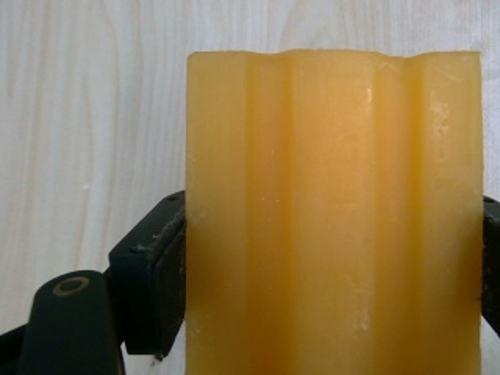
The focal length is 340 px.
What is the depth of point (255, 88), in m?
0.076
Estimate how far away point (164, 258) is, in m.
0.070
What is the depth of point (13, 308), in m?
0.192
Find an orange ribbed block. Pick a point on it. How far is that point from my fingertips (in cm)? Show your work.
Where the fingertips would meet: pixel (324, 210), depth ≈ 11.4 cm
Orange ribbed block: pixel (335, 133), depth ≈ 7.3 cm
Ahead = object depth - fingertip depth = 7.3 - 11.4 = -4.1 cm
Right of the fingertips ≈ -0.1 cm
Down from the fingertips ≈ -1.9 cm
Distance = √(ahead² + right² + down²) = √((-4.1)² + (-0.1)² + (-1.9)²) = 4.5 cm
